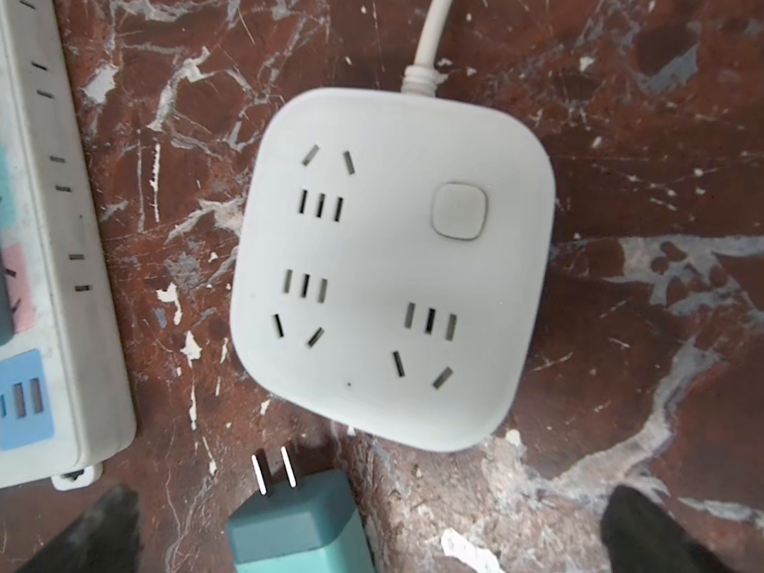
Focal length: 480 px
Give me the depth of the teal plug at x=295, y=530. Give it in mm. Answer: The teal plug at x=295, y=530 sits about 160 millimetres away.
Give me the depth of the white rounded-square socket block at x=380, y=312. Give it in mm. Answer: The white rounded-square socket block at x=380, y=312 sits about 148 millimetres away.
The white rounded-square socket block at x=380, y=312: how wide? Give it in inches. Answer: 3.8 inches wide.
